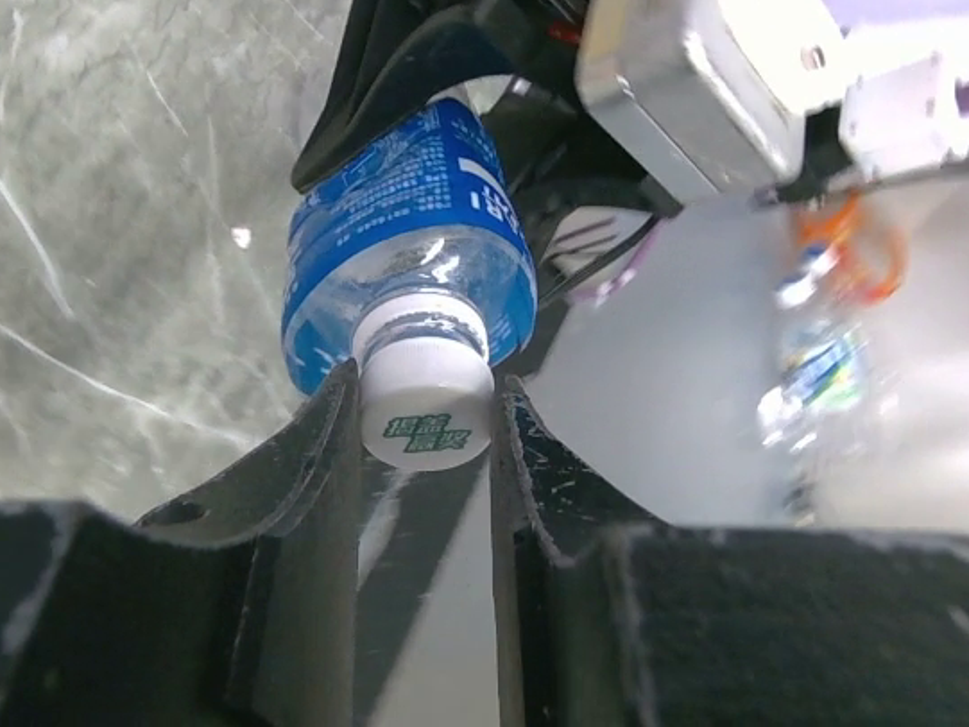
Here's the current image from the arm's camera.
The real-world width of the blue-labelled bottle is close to 2.5 in.
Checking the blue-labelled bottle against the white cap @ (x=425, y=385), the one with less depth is the white cap.
